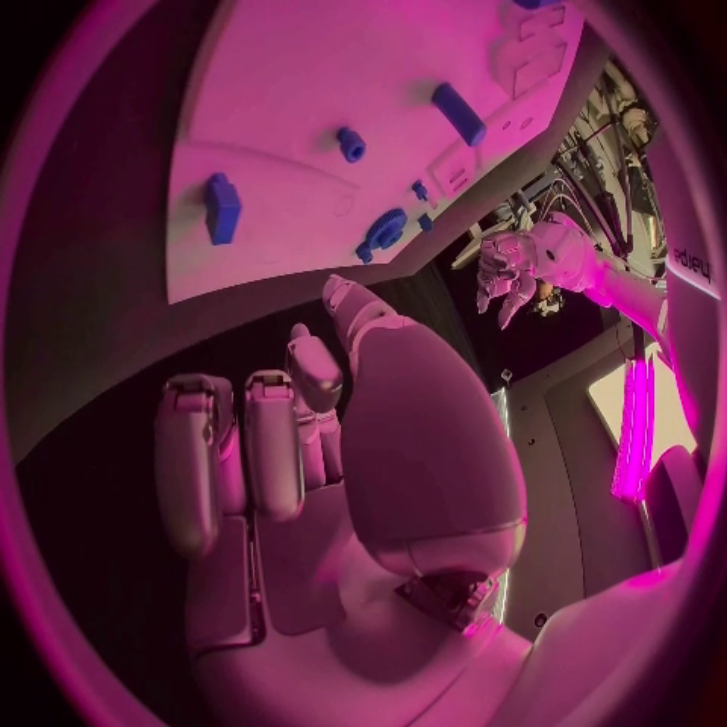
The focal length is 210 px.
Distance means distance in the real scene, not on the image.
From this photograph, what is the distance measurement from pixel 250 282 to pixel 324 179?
113mm

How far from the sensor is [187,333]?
0.552ft

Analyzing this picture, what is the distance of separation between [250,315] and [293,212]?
146 millimetres

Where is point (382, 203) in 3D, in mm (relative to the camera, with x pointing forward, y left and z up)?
(200, -27, 143)

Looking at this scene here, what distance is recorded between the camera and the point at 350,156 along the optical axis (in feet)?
0.288

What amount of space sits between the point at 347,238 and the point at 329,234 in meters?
0.037

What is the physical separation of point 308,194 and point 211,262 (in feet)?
0.272

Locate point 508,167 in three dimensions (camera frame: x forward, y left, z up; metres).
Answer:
(0.265, -0.295, 0.309)

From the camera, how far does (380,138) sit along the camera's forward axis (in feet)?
0.373

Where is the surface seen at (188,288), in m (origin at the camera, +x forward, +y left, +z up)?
(0.121, 0.132, 0.047)

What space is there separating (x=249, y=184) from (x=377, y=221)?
0.559 ft

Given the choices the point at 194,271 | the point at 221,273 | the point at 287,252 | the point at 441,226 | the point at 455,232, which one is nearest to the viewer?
the point at 194,271

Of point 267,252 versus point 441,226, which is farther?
point 441,226

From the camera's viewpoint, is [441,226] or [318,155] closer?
[318,155]

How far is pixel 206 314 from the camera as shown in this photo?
0.172m

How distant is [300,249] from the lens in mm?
187

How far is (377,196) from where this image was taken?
182mm

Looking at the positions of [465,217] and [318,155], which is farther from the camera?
[465,217]

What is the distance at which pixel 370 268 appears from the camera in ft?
1.296

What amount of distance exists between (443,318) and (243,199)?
84.63 inches

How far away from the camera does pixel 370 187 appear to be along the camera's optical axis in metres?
0.161

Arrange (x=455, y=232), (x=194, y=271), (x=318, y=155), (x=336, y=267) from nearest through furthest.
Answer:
(x=318, y=155) < (x=194, y=271) < (x=336, y=267) < (x=455, y=232)

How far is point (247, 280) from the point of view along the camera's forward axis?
171 millimetres
